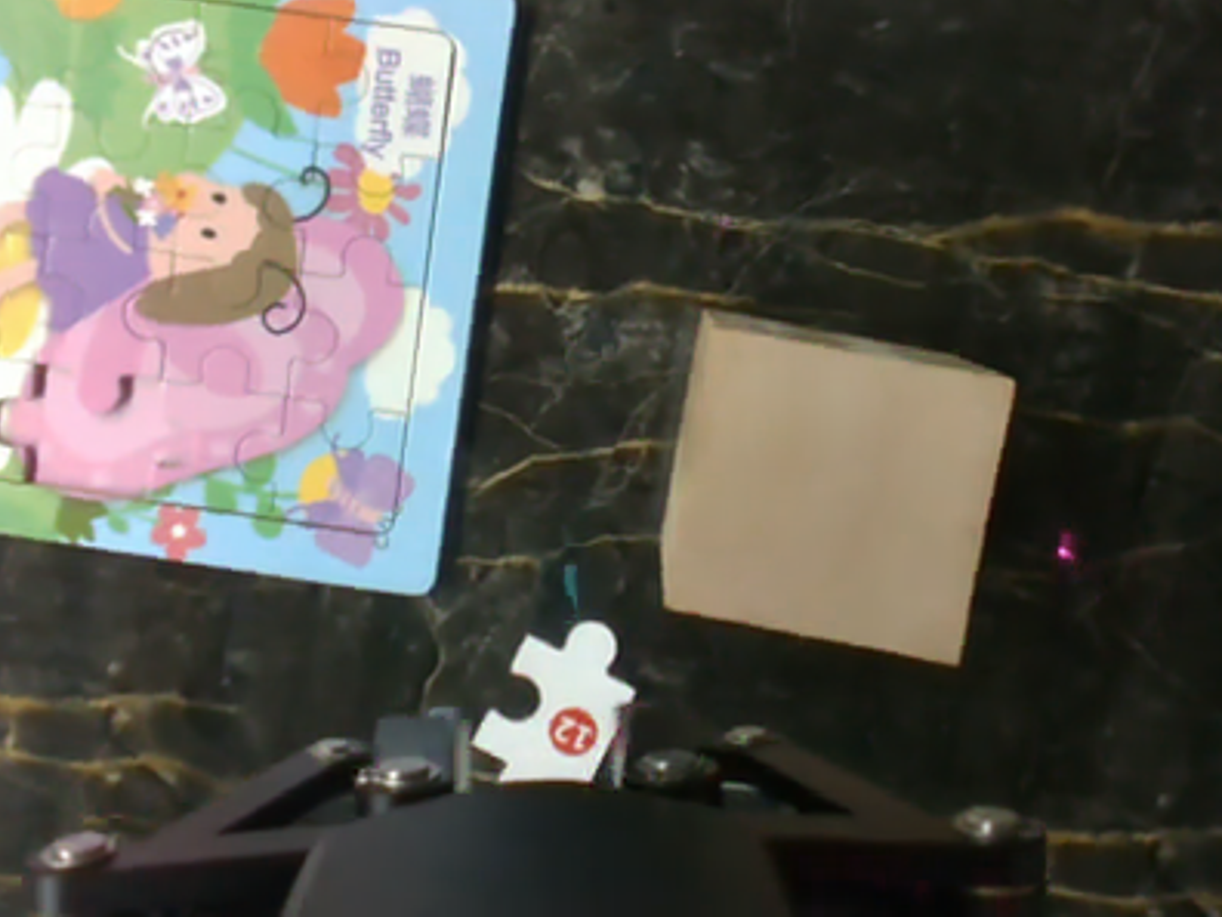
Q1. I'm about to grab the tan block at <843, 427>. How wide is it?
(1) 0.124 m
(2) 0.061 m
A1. 2

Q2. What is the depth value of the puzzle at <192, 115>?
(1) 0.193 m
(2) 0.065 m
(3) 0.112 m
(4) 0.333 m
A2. 4

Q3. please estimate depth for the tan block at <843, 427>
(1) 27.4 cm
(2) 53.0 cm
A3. 1

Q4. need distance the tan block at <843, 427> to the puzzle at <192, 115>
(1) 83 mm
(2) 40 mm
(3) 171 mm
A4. 3

